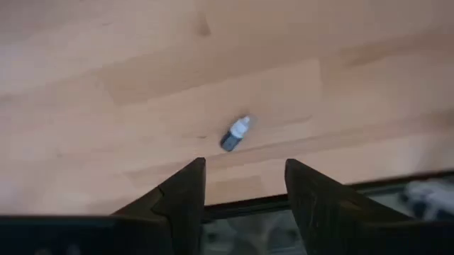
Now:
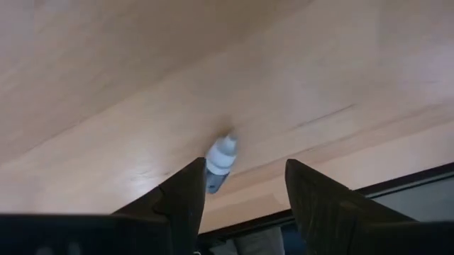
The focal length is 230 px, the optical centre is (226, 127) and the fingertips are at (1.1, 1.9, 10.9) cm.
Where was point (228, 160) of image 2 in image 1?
[245, 128]
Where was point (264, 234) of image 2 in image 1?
[257, 218]
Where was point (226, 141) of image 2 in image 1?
[245, 119]
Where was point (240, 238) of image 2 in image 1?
[235, 219]
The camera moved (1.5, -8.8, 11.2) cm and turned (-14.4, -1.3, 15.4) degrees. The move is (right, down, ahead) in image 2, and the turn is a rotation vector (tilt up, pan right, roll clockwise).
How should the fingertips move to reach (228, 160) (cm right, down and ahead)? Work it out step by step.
In image 1: (245, 128)
Lens distortion: small
Corrected for the turn = (245, 128) rotated by (14.4, 1.3, -15.4) degrees = (243, 64)
Parallax in y = 64 - 160 = -96 px
Pixels from centre = 64 - 127 = -63 px
Depth = (focal length * move down - pixels from centre * move ahead) / parallax = (230 * (-8.8) - (-63) * 11.2) / (-96) = (-2024 - (-705.6)) / (-96) = -1318.4 / (-96) = 13.7 cm
Right of the camera = (x - centre x) * depth / focal length = (228 - 226) * 13.7 / 230 = 0.1 cm
Down from the camera = (y - centre y) * depth / focal length = (160 - 127) * 13.7 / 230 = 2.0 cm
From the fingertips = (right, down, depth) - fingertips = (0.1, 2.0, 13.7) - (1.1, 1.9, 10.9) = (-1.0, 0.1, 2.8) cm
Between the fingers? no
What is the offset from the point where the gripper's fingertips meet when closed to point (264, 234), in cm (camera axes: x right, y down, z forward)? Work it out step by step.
In image 1: (257, 218)
Lens distortion: small
Corrected for the turn = (257, 218) rotated by (14.4, 1.3, -15.4) degrees = (275, 146)
Parallax in y = 146 - 234 = -88 px
Pixels from centre = 146 - 127 = 19 px
Depth = (focal length * move down - pixels from centre * move ahead) / parallax = (230 * (-8.8) - 19 * 11.2) / (-88) = (-2024 - 212.8) / (-88) = -2236.8 / (-88) = 25.4 cm
Right of the camera ~ 4.1 cm
Down from the camera ~ 11.9 cm
From the fingertips = (right, down, depth) - fingertips = (4.1, 11.9, 25.4) - (1.1, 1.9, 10.9) = (3.0, 10.0, 14.5) cm
Between the fingers? no
